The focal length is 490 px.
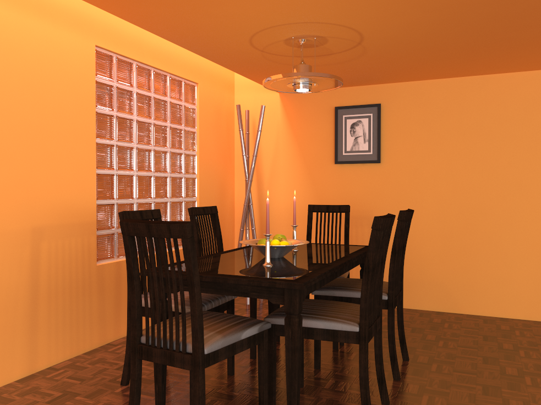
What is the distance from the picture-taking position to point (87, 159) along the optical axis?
269 centimetres

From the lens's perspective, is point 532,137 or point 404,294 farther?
point 404,294

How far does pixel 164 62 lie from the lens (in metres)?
3.32

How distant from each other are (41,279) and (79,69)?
113 centimetres

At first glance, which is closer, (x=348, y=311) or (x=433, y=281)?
(x=348, y=311)

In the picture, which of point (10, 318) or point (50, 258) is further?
point (50, 258)

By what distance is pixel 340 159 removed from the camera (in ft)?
12.7

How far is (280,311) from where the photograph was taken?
1949 millimetres

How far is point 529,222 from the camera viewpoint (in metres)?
3.37

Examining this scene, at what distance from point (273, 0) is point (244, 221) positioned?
2.08 meters

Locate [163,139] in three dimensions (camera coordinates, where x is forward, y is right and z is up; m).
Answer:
(3.35, -0.74, 0.43)

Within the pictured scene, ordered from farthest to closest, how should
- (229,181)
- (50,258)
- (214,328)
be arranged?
(229,181), (50,258), (214,328)

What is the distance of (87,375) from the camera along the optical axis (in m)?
2.36

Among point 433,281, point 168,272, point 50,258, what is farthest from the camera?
point 433,281

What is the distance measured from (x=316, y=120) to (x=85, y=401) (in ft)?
8.83

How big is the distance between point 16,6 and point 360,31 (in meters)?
1.66

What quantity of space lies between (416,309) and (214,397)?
206 cm

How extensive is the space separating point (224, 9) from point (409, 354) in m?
2.01

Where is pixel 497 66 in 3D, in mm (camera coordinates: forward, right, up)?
(3216, 1490, 897)

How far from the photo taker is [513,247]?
3.41 metres

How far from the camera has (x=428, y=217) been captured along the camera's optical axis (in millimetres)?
3636

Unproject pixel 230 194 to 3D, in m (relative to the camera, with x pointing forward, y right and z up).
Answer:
(4.22, -0.34, 0.07)

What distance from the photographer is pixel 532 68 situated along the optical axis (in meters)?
3.29
